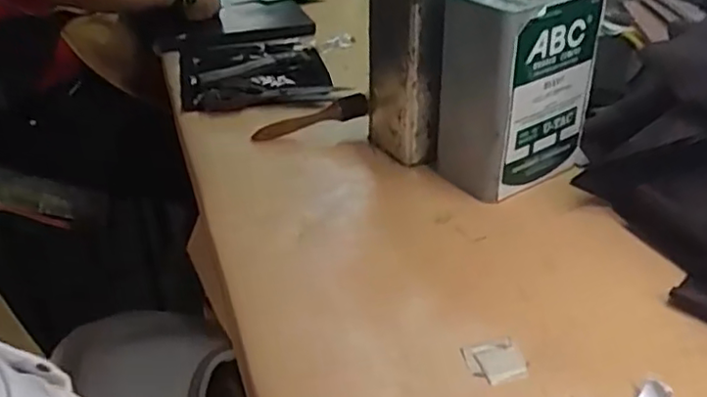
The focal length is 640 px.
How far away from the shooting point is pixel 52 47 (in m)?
1.019

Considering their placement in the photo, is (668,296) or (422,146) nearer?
(668,296)

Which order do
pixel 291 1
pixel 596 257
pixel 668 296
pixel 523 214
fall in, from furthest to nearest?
pixel 291 1
pixel 523 214
pixel 596 257
pixel 668 296

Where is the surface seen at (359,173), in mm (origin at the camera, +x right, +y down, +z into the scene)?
(8, -31, 803)

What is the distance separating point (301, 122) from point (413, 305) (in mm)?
350

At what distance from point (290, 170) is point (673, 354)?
0.471 meters

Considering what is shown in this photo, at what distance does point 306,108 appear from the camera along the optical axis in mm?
945

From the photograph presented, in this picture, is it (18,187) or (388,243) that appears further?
(18,187)

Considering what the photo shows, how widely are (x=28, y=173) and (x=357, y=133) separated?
68.2cm

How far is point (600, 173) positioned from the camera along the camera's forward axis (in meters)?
0.694

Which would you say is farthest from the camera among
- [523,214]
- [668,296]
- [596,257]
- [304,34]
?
[304,34]

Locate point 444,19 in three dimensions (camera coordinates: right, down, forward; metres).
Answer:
(0.095, -0.189, 0.671)

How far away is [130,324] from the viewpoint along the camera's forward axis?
3.511ft

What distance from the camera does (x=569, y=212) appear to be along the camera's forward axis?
0.733m

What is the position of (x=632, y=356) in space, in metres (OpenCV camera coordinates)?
(0.243, 0.138, 0.556)

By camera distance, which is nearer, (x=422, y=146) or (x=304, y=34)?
(x=422, y=146)

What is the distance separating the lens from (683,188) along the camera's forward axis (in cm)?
66.0

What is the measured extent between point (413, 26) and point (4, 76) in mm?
704

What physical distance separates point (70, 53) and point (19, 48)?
0.081m

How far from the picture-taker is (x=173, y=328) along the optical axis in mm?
1057

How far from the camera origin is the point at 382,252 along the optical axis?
66.9cm

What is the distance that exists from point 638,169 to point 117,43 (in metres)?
0.893

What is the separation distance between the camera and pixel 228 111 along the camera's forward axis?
0.943 metres
